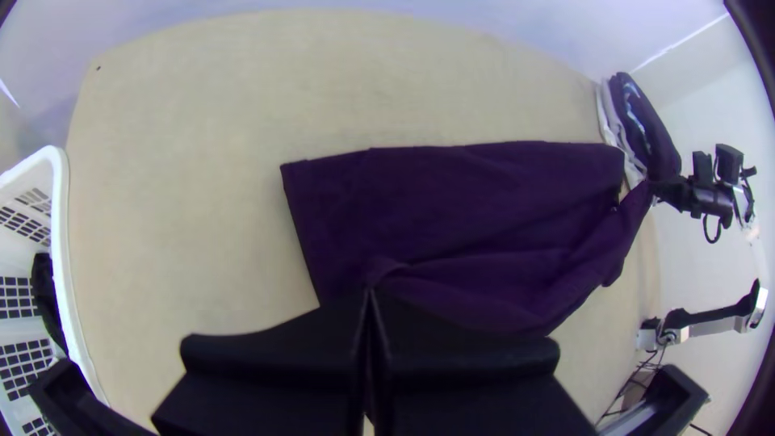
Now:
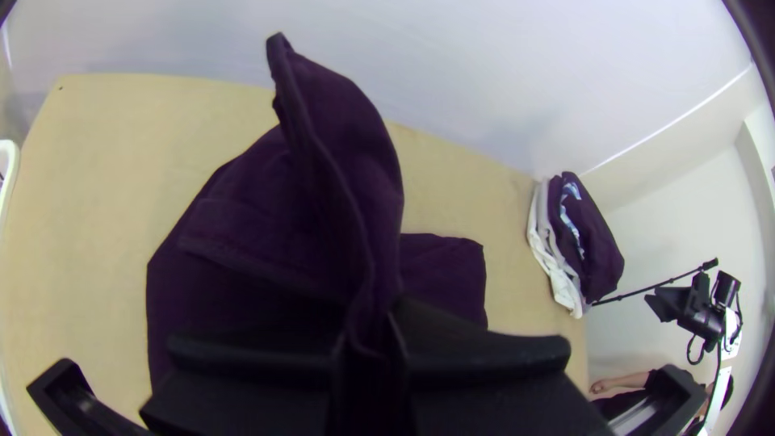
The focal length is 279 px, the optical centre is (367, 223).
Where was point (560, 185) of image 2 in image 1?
[620, 84]
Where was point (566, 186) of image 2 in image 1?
[626, 85]
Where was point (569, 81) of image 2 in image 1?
out of view
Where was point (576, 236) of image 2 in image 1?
[643, 132]
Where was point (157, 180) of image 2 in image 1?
[280, 113]
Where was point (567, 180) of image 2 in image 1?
[624, 80]
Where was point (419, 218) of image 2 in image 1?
[527, 117]
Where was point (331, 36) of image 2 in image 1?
out of view
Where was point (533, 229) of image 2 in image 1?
[605, 126]
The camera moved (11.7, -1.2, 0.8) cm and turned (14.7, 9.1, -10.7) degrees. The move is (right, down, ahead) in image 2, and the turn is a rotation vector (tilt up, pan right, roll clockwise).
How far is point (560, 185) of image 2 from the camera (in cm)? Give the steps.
In image 1: (620, 84)
Lens distortion: too large to triangulate
Depth ≈ 51.4 cm
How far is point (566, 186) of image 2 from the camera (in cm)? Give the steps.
In image 1: (626, 85)
Lens distortion: too large to triangulate
Depth ≈ 49.2 cm
